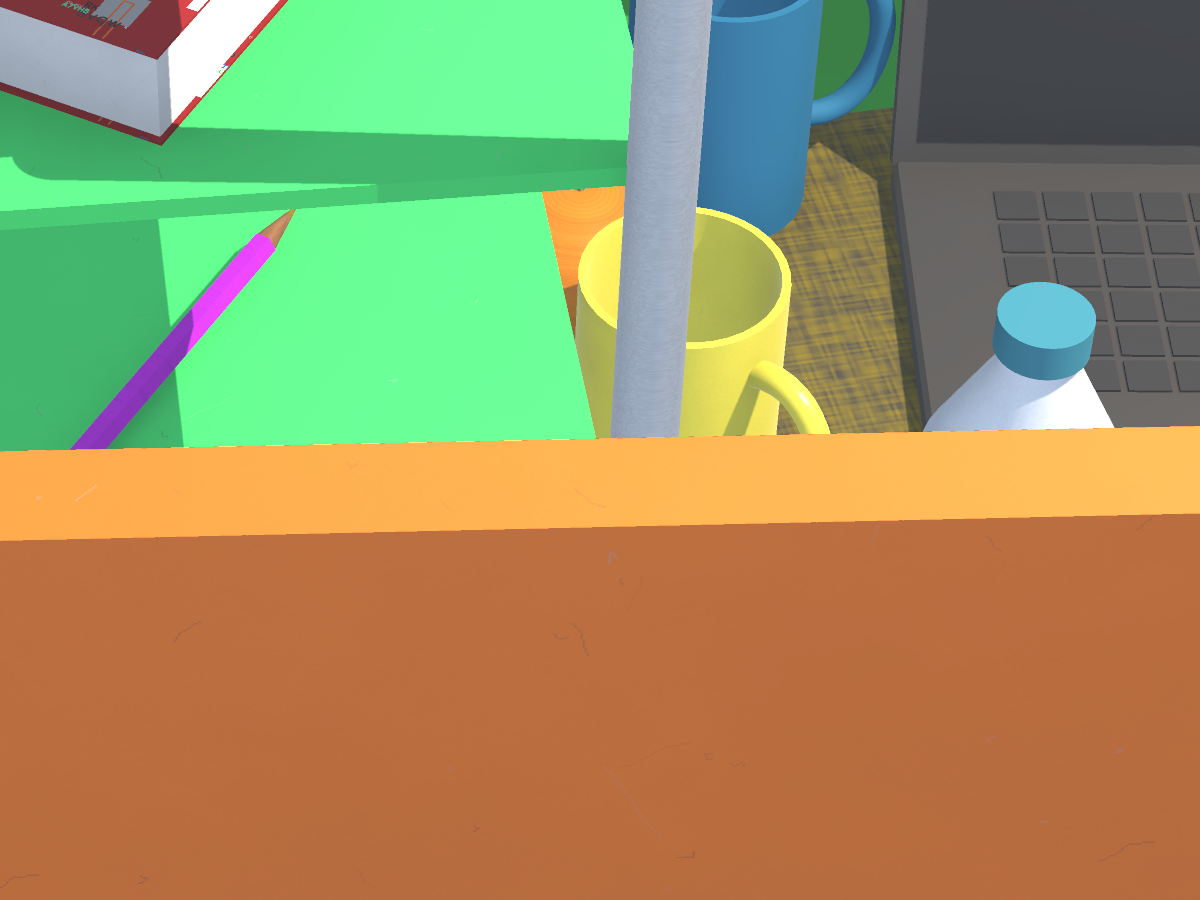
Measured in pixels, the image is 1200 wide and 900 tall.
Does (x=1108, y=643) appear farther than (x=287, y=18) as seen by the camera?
No

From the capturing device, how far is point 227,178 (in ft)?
3.224

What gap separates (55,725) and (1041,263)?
87.3 centimetres

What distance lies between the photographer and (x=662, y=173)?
983 mm

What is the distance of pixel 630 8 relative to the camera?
4.727 ft

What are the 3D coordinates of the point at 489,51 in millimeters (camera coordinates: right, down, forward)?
(-29, -105, 1024)

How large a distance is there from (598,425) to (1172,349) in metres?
0.238

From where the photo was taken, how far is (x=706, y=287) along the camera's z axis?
1357 mm

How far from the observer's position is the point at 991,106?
1.493 meters

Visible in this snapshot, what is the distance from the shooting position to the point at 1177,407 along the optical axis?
1411 millimetres

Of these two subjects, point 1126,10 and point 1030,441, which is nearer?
point 1030,441

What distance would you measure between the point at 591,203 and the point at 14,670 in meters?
0.771

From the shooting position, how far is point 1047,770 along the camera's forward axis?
2.173 feet

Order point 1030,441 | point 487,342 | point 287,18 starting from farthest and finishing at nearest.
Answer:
point 487,342 > point 287,18 > point 1030,441

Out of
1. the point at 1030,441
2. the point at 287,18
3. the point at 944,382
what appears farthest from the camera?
the point at 944,382

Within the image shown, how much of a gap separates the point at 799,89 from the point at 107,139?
1.637ft

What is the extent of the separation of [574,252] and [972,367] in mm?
159

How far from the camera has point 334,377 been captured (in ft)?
3.846

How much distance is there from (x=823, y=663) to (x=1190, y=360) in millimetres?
814

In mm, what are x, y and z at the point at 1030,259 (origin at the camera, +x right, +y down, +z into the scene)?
(163, -72, 1465)

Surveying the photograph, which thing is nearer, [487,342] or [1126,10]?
[487,342]

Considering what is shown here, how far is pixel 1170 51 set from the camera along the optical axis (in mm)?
1484

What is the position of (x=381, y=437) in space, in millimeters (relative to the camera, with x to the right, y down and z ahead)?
(-65, -4, 1155)
